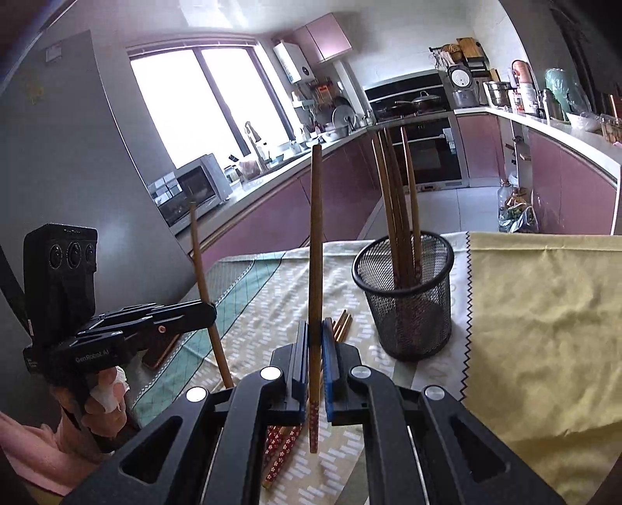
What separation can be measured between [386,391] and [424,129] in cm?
242.5

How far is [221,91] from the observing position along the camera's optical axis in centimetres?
151.1

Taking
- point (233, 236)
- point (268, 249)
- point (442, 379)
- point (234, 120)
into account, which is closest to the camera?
point (442, 379)

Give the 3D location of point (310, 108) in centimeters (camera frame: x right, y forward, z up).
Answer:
(-2.1, 214.6, 172.8)

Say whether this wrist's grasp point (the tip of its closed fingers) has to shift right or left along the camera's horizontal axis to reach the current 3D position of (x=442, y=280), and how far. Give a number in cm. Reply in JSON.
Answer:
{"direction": "right", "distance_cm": 9.3}

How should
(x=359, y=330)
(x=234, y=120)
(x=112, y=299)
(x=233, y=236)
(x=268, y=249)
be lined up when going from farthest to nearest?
(x=234, y=120) > (x=268, y=249) > (x=233, y=236) > (x=112, y=299) > (x=359, y=330)

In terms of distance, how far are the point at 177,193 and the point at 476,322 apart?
1.069 m

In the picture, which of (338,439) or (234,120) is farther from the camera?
(234,120)

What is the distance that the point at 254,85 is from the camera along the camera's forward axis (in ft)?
5.981

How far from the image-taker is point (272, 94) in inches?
78.07

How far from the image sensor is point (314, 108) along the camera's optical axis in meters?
2.201

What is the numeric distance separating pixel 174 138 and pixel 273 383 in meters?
1.722

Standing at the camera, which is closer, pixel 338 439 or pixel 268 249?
pixel 338 439

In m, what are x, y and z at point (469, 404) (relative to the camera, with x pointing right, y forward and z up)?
(0.134, 0.145, -0.115)

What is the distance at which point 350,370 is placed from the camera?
8.1 centimetres

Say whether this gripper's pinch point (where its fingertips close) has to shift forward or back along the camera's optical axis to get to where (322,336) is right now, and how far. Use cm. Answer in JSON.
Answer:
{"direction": "back", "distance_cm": 2.2}

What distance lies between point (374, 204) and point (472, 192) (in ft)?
3.302

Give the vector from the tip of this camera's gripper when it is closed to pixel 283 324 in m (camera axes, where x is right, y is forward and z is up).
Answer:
(-0.042, 0.205, -0.043)

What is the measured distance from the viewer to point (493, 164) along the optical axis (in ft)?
5.365

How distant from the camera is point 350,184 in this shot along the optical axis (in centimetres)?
174.8

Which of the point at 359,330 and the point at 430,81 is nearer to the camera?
the point at 359,330

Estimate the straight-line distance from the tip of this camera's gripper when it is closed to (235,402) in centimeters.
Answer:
7.1

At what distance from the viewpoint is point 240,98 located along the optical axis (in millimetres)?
1695

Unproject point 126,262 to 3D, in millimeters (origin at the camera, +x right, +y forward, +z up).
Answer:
(-489, 489, 18)

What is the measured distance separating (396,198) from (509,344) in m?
0.187

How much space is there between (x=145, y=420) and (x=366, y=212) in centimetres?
200.2

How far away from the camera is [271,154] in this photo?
5.644 ft
